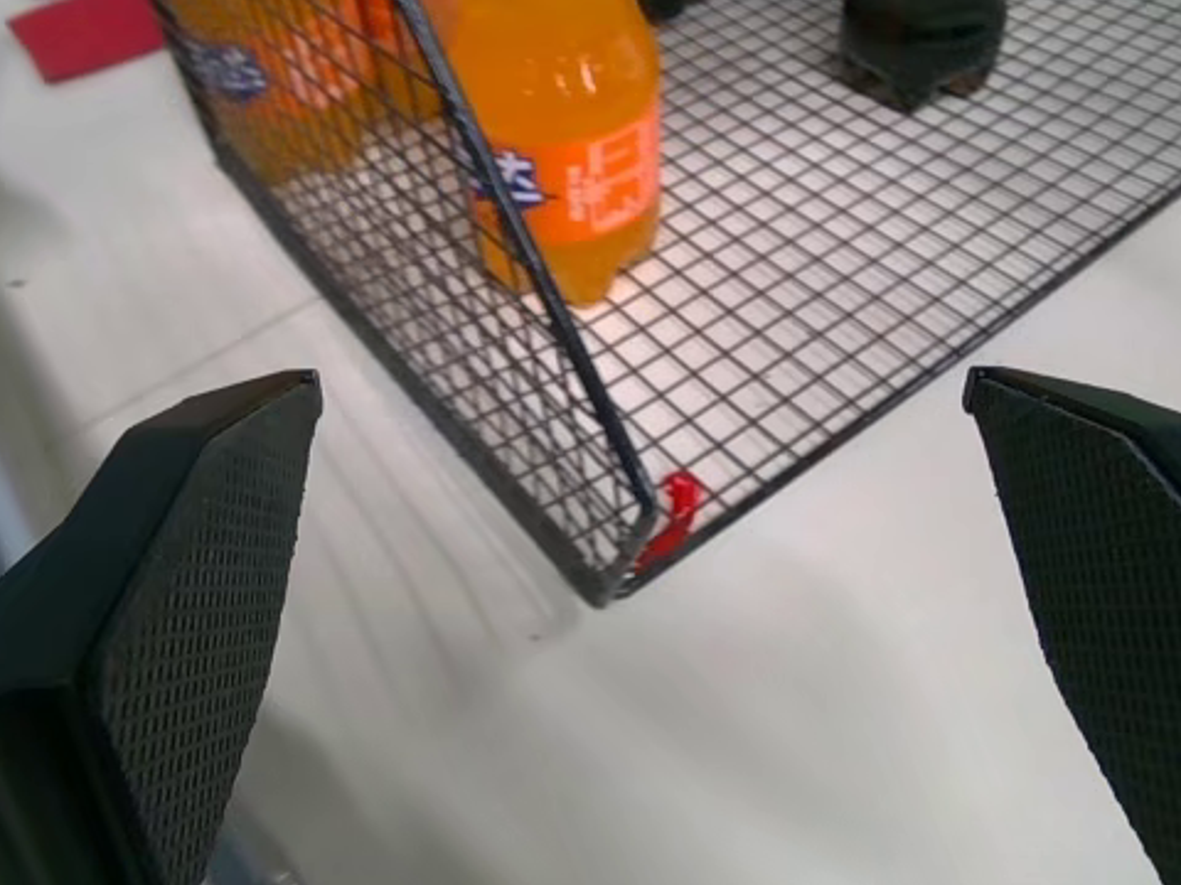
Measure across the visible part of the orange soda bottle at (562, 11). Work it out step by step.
Physical size ≈ 5.0 cm
Opposite edges: (455, 16), (639, 8)
Apparent size = √((639 − 455)² + (16 − 8)²) = 184 px
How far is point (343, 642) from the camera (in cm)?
23.6
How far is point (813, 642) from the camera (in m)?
0.224
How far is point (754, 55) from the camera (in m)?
0.409
